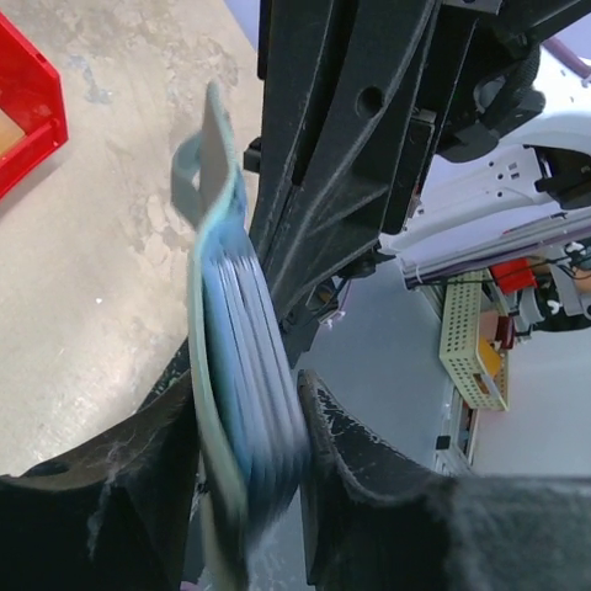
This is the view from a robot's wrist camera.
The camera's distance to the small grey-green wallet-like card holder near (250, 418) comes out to 0.111 meters.
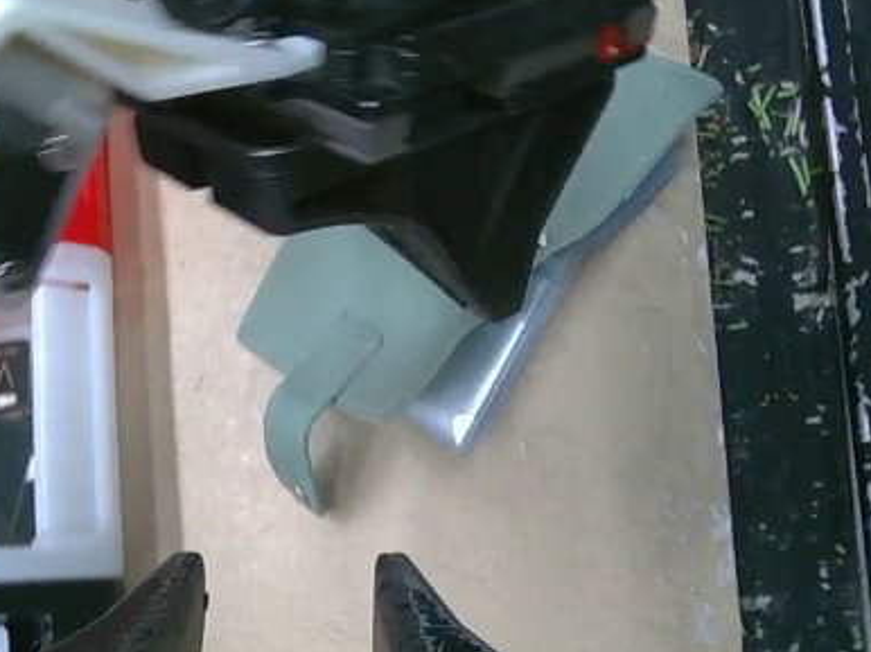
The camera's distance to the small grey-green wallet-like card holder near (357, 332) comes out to 0.291 meters.
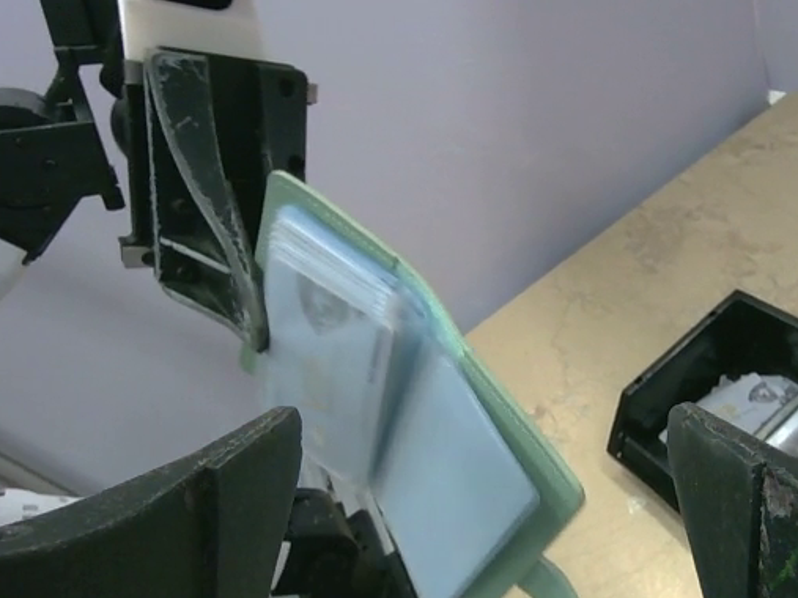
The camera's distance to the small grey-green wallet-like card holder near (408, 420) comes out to 0.219 meters.
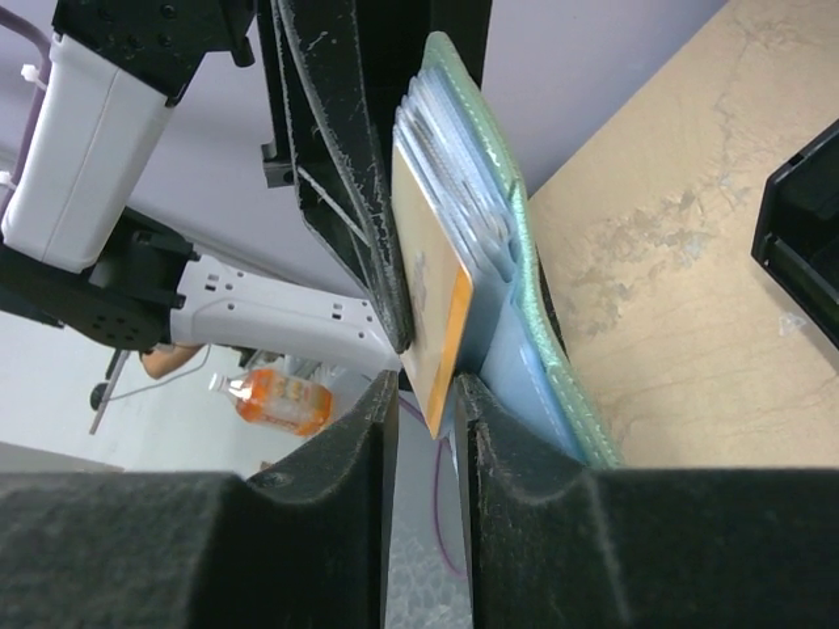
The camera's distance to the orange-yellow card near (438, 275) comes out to 0.130 meters.
